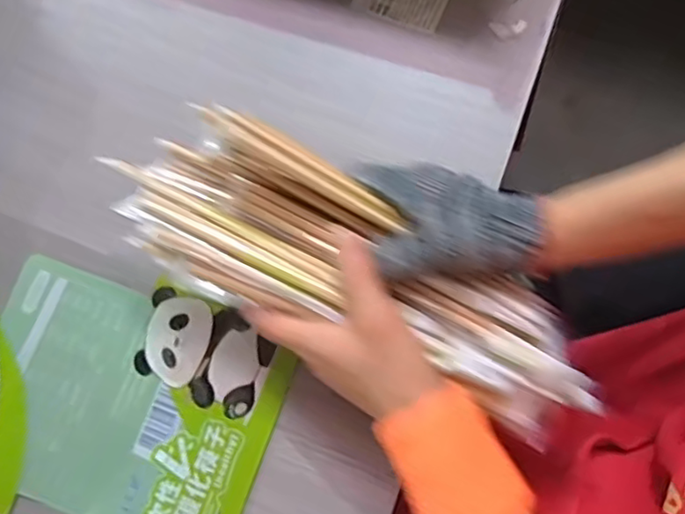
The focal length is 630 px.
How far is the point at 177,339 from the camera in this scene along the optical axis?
17.94 inches

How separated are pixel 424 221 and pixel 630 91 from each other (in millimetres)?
737

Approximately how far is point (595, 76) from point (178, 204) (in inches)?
30.35

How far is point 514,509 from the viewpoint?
0.33m

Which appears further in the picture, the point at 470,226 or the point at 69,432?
the point at 69,432

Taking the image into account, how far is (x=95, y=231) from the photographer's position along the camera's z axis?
1.614 ft

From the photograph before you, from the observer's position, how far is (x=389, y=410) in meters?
0.34

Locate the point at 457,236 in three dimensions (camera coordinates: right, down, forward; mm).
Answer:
(65, -12, 352)

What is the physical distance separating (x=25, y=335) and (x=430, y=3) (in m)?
0.39

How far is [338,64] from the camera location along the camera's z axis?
48.5 centimetres

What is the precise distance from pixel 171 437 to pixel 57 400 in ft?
0.30

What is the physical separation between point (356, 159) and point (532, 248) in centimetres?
16.7

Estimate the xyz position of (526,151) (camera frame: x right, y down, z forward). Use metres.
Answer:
(0.251, -0.144, 0.854)

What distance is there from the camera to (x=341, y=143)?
0.47 m

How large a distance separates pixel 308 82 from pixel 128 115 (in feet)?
0.48

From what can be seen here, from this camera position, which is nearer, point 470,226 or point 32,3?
point 470,226

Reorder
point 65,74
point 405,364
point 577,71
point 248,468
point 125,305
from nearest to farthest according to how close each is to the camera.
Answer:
point 405,364
point 248,468
point 125,305
point 65,74
point 577,71

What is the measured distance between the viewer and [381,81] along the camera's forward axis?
1.570 feet

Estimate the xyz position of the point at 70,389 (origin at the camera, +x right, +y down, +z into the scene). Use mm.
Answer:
(-195, 95, 464)

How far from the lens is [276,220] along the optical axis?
0.39 meters

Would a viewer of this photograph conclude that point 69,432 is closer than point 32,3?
Yes

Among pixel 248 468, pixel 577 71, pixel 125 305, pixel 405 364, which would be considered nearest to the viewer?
pixel 405 364

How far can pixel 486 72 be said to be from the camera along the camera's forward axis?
1.524 feet
